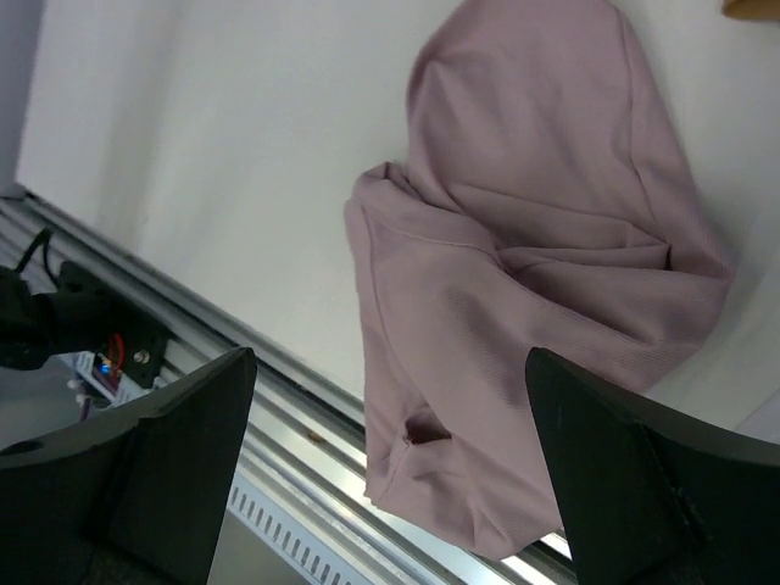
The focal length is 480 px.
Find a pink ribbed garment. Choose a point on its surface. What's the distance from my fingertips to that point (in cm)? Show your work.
Where the fingertips would meet: at (389, 360), depth ≈ 14.9 cm
Pink ribbed garment: at (540, 222), depth ≈ 28.0 cm
Ahead = object depth − fingertip depth = 28.0 − 14.9 = 13.1 cm
Right of the fingertips ≈ 8.7 cm
Down from the fingertips ≈ -6.4 cm
Distance = √(ahead² + right² + down²) = √(13.1² + 8.7² + (-6.4)²) = 17.0 cm
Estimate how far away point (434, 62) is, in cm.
32.1
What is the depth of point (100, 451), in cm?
7.4
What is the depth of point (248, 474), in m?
0.422
